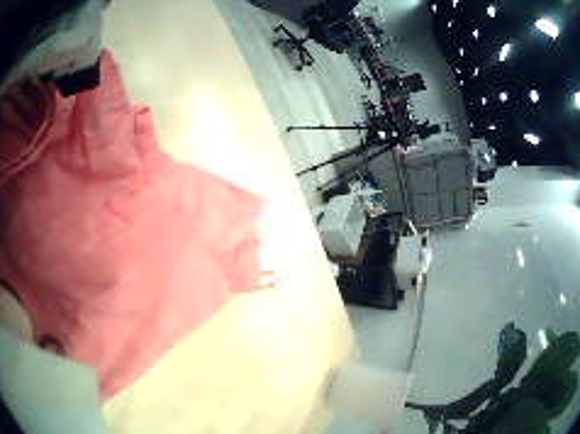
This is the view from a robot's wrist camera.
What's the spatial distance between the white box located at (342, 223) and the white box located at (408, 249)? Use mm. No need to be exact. Roughly 483 millimeters in a straight line.
